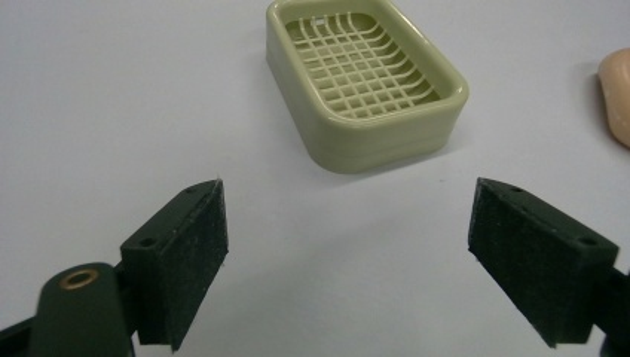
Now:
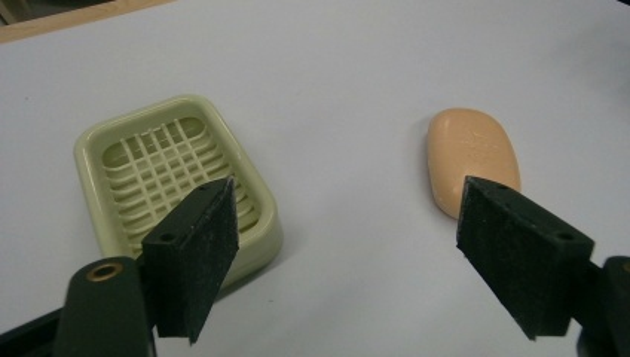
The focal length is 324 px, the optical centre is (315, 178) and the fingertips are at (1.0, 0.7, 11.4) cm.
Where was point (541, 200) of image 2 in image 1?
out of view
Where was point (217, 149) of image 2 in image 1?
[392, 41]
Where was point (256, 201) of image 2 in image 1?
[442, 81]
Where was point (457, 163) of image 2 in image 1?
out of view
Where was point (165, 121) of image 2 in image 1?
[339, 11]
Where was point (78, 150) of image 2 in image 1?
[270, 14]
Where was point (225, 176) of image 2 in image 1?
[400, 64]
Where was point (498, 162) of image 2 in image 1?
out of view
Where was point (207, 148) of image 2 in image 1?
[380, 40]
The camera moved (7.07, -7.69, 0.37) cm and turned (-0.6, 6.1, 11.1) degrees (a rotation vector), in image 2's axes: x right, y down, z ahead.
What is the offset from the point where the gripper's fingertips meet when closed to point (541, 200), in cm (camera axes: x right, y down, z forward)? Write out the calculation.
Same point in image 1: out of view, so can't triangulate
Depth ≈ 21.6 cm
Right of the camera ≈ 15.3 cm
Down from the camera ≈ 1.4 cm
Offset = (right, down, depth) - fingertips = (15.3, 1.4, 21.6) - (1.0, 0.7, 11.4) = (14.3, 0.7, 10.2) cm
Between the fingers? no
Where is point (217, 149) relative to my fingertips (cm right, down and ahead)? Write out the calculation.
Same point in image 1: (392, 41)
Lens distortion: small
Corrected for the turn = (392, 41) rotated by (0.6, -6.1, -11.1) degrees = (329, 30)
Parallax in y = 30 - 149 = -119 px
Pixels from centre = 30 - 178 = -148 px
Depth = (focal length · move down - pixels from centre · move ahead) / parallax = (324 · (-7.69) - (-148) · 0.37) / (-119) = (-2491.56 - (-54.76)) / (-119) = -2436.8 / (-119) = 20.5 cm
Right of the camera = (x - centre x) · depth / focal length = (217 - 315) · 20.5 / 324 = -6.2 cm
Down from the camera = (y - centre y) · depth / focal length = (149 - 178) · 20.5 / 324 = -1.8 cm
Offset = (right, down, depth) - fingertips = (-6.2, -1.8, 20.5) - (1.0, 0.7, 11.4) = (-7.2, -2.5, 9.1) cm
Between the fingers? no
